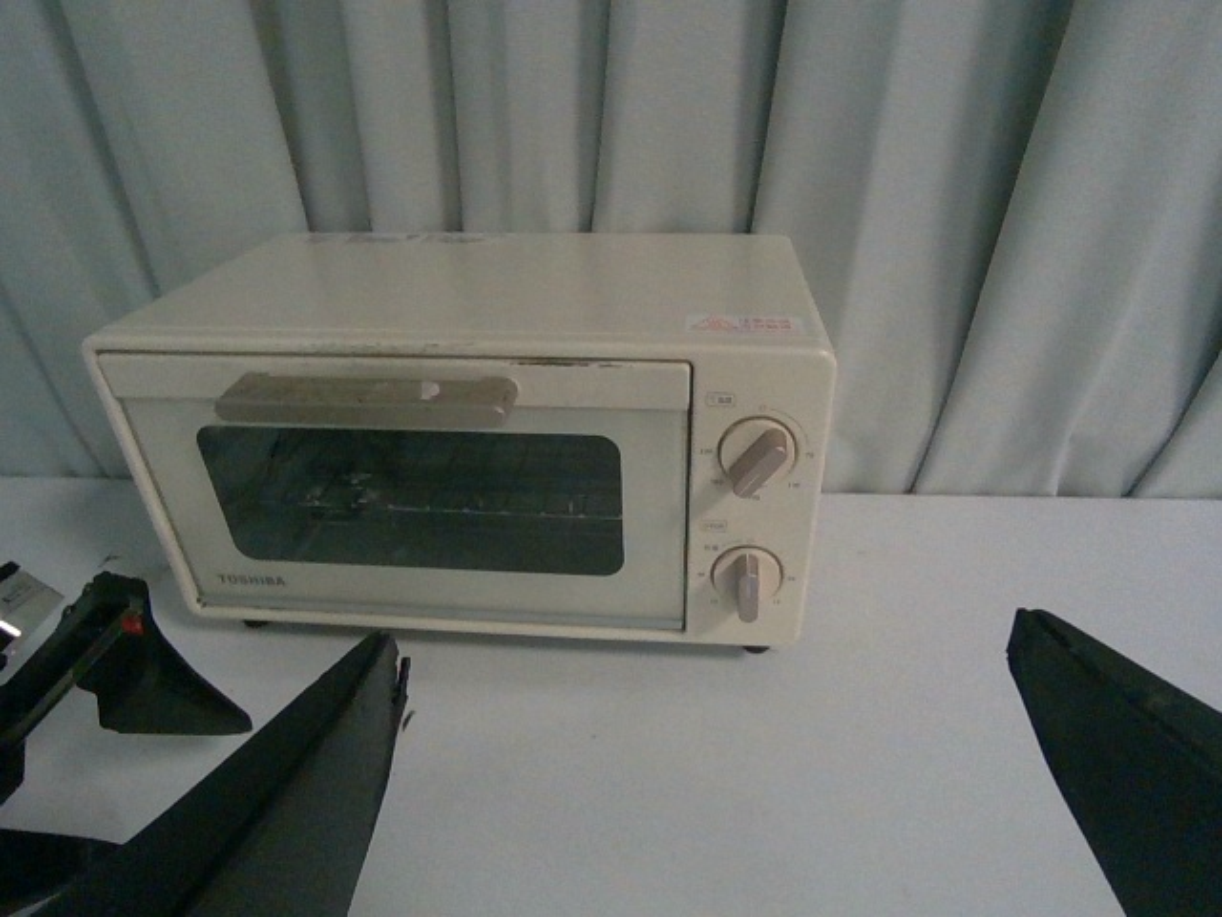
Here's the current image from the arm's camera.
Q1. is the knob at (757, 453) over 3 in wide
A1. no

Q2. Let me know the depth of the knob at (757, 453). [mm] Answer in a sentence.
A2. Looking through the camera, the knob at (757, 453) is about 348 mm away.

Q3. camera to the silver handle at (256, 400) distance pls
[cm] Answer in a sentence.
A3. The range from the camera to the silver handle at (256, 400) is 34.6 cm.

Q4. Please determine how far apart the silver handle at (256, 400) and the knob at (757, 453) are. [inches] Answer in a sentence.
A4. In the real scene, the silver handle at (256, 400) and the knob at (757, 453) are separated by 9.0 in, point to point.

